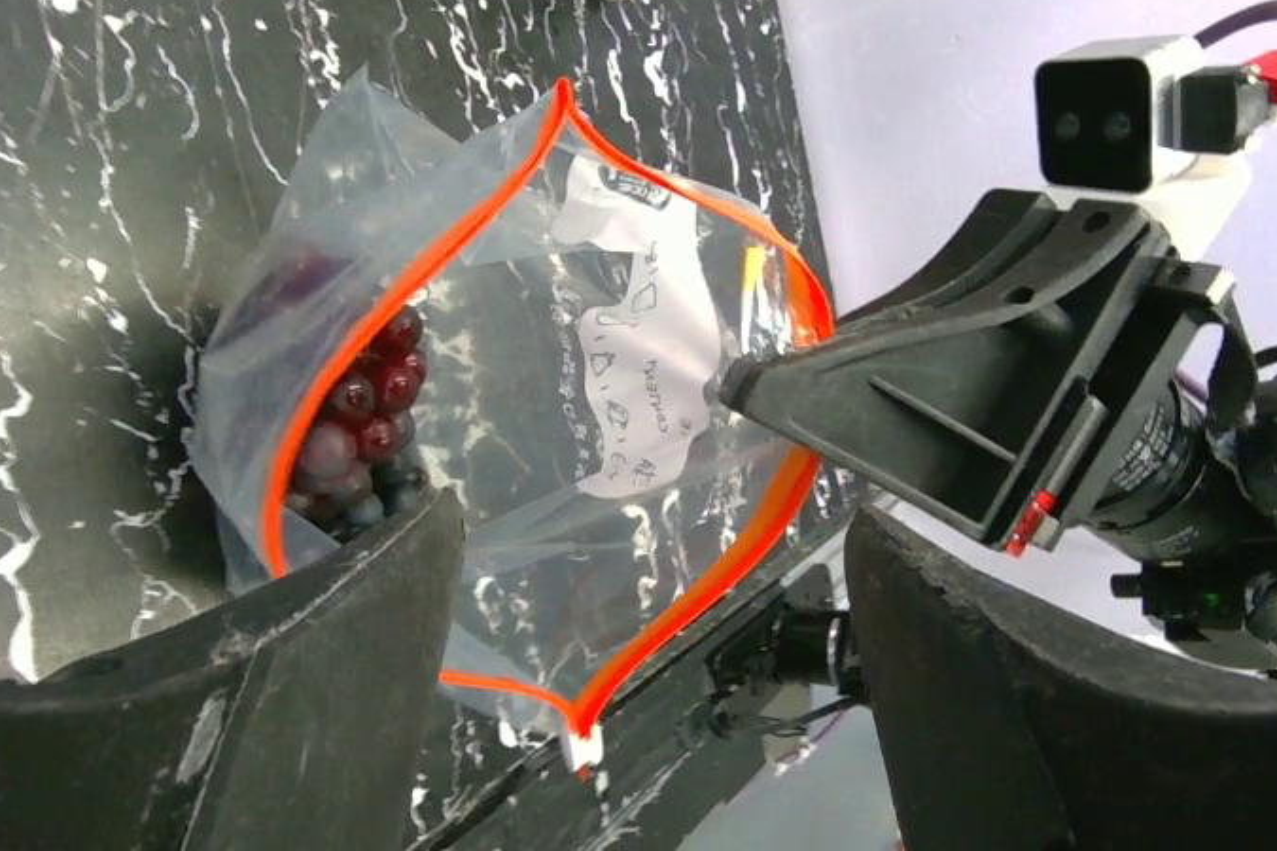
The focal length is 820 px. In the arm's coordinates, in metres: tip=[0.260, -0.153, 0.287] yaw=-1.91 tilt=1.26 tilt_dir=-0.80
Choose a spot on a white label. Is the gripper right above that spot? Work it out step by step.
White label: pixel (647, 339)
Spot straight below the gripper: (74, 513)
Error right in the picture ≈ 0.035 m
Error up in the picture ≈ 0.041 m
Picture right, in the arm's axes = (cos(yaw), sin(yaw)) = (cos(-1.91), sin(-1.91)) = (-0.333, -0.943)
Picture up, in the arm's axes = (-sin(yaw), cos(yaw)) = (0.943, -0.333)
Move = error right · picture right + error up · picture up = 0.035 · (-0.333, -0.943) + 0.041 · (0.943, -0.333) = (0.027, -0.047) m
New position = tip + move = (0.260, -0.153) + (0.027, -0.047) = (0.287, -0.200) m
Length of the move = √(0.027² + (-0.047)²) = 0.054 m
Lined up (within 0.02 m)? 0.054 ≥ 0.02, so no
